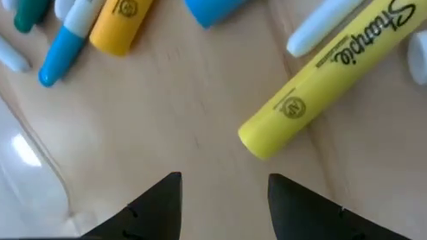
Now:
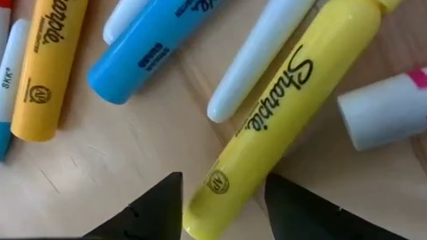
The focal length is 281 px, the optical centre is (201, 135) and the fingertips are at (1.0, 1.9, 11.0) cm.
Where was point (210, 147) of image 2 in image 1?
[278, 78]
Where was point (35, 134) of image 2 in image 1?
[113, 47]
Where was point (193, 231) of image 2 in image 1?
[248, 141]
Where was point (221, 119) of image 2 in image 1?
[300, 53]
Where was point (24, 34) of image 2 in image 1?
out of view
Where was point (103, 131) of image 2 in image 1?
[173, 57]
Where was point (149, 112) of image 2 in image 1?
[225, 42]
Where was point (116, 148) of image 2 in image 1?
[184, 73]
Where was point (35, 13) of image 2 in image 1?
out of view
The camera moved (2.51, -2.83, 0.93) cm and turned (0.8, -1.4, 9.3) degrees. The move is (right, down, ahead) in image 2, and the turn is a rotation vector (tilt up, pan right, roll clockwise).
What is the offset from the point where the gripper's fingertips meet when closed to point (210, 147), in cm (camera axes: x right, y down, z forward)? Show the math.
Match in image 1: (278, 78)
Lens distortion: small
Without the rotation = (278, 78) rotated by (-0.8, 1.4, -9.3) degrees = (275, 69)
Parallax in y = 69 − 147 = -78 px
Pixels from centre = 69 − 135 = -66 px
Depth = (focal length × move down − pixels from centre × move ahead) / parallax = (281 × (-2.83) − (-66) × 0.93) / (-78) = (-795.23 − (-61.38)) / (-78) = -733.85 / (-78) = 9.4 cm
Right of the camera = (x − centre x) × depth / focal length = (210 − 201) × 9.4 / 281 = 0.3 cm
Down from the camera = (y − centre y) × depth / focal length = (147 − 135) × 9.4 / 281 = 0.4 cm
Offset = (right, down, depth) − fingertips = (0.3, 0.4, 9.4) − (1.0, 1.9, 11.0) = (-0.7, -1.5, -1.6) cm
If I closed now, would that point be between the fingertips? no
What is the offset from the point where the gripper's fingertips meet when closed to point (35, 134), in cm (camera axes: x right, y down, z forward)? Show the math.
Match in image 1: (113, 47)
Lens distortion: small
Without the rotation = (113, 47) rotated by (-0.8, 1.4, -9.3) degrees = (108, 67)
Parallax in x = 108 − 35 = 73 px
Pixels from centre = 108 − 201 = -93 px
Depth = (focal length × move right − pixels from centre × move ahead) / parallax = (281 × 2.51 − (-93) × 0.93) / 73 = (705.31 − (-86.49)) / 73 = 791.8 / 73 = 10.8 cm
Right of the camera = (x − centre x) × depth / focal length = (35 − 201) × 10.8 / 281 = -6.4 cm
Down from the camera = (y − centre y) × depth / focal length = (134 − 135) × 10.8 / 281 = 0.0 cm
Offset = (right, down, depth) − fingertips = (-6.4, 0.0, 10.8) − (1.0, 1.9, 11.0) = (-7.4, -1.9, -0.2) cm
If I closed now, would that point be between the fingertips? no
